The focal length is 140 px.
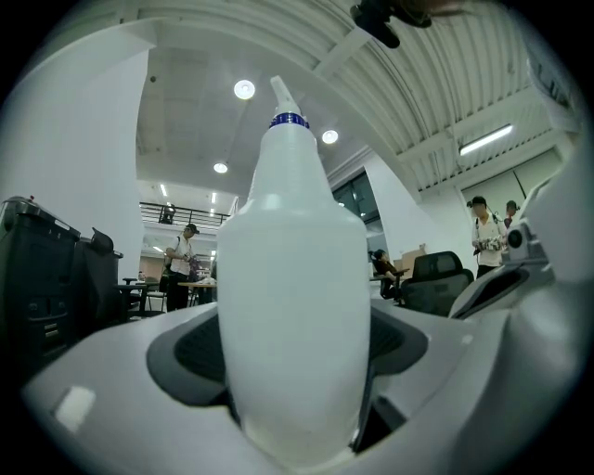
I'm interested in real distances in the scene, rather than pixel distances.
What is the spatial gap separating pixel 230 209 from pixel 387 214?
7438 millimetres

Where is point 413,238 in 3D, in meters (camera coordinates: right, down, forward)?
(3.045, 0.054, 3.038)

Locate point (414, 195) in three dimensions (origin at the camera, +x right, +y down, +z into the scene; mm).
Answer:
(2729, -966, 2619)

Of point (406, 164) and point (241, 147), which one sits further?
point (241, 147)

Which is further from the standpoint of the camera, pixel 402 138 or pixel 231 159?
pixel 231 159

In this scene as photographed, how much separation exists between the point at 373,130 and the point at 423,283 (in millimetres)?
1624

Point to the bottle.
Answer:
(292, 297)

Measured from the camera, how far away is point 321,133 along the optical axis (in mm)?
3975

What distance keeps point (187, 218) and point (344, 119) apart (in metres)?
6.138

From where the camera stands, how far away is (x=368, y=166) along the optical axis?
4190mm

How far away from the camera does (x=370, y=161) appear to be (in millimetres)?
4109

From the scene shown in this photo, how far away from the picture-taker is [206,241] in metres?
4.843

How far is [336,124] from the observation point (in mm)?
3680

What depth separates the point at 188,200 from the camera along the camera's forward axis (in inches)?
241.47

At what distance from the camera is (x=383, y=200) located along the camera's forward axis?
3760 mm

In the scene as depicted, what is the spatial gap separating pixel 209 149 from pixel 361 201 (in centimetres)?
601.2

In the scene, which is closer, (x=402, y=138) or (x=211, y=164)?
(x=402, y=138)

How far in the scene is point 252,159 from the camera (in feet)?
16.343
